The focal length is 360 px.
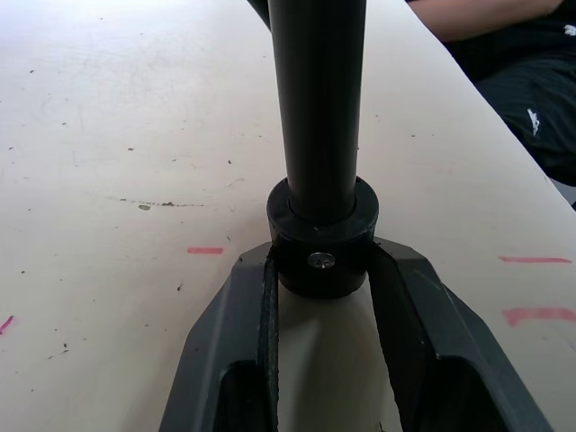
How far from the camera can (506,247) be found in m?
0.119

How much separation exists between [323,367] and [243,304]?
0.116 feet

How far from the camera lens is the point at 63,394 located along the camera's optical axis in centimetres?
8.2

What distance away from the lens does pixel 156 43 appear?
0.728 ft

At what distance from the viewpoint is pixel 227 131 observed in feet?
0.520

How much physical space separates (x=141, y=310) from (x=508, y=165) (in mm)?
156

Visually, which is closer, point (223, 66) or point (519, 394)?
point (519, 394)

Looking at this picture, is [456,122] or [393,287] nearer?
[393,287]

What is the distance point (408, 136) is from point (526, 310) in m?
0.091

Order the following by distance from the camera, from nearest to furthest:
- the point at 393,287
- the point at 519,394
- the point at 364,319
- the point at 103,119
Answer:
the point at 519,394, the point at 393,287, the point at 364,319, the point at 103,119

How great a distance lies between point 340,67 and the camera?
61mm

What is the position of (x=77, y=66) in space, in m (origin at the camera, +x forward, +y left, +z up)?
(0.202, 0.122, 0.086)

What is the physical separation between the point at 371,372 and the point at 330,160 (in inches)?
2.14

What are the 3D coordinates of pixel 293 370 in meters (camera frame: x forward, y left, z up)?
(0.089, -0.001, -0.039)

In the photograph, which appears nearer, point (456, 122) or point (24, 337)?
point (24, 337)

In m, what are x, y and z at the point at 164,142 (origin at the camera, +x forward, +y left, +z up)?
(0.151, 0.053, 0.031)

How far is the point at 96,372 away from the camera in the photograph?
3.38 inches

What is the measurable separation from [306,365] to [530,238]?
9.2 centimetres

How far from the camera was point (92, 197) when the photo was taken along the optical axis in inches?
5.08

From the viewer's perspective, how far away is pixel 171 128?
0.159 meters

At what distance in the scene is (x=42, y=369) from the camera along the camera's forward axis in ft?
0.282

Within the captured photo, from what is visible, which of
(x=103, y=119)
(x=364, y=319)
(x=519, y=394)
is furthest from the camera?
(x=103, y=119)

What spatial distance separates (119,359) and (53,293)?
0.031 meters
